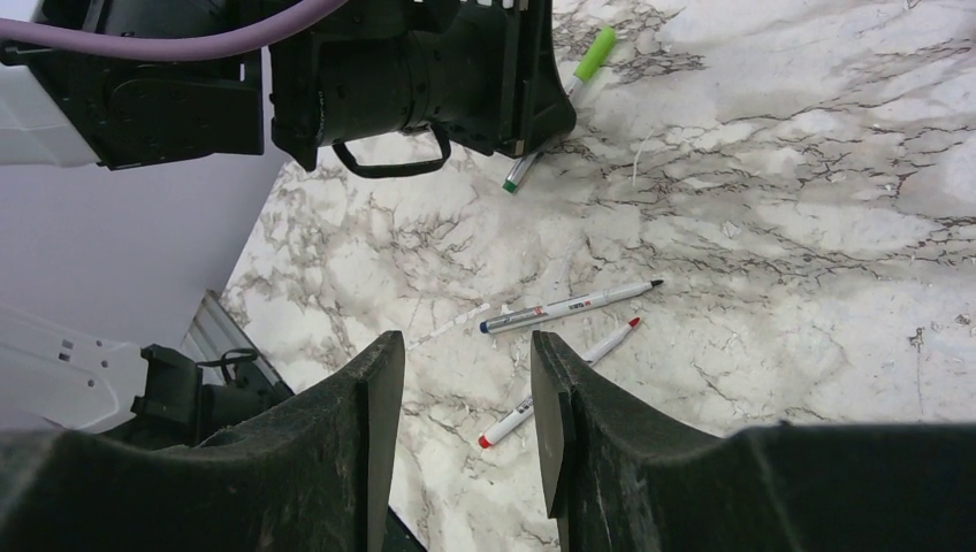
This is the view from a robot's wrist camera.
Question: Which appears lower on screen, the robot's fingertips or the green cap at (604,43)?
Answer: the robot's fingertips

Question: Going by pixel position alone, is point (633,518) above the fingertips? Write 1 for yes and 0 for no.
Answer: 0

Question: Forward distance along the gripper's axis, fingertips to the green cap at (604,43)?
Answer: approx. 28.6 cm

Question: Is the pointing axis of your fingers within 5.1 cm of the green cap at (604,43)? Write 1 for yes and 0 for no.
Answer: 0

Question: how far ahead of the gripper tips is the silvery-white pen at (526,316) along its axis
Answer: approx. 11.9 cm

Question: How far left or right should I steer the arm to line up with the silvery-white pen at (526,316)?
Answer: 3.2 cm right

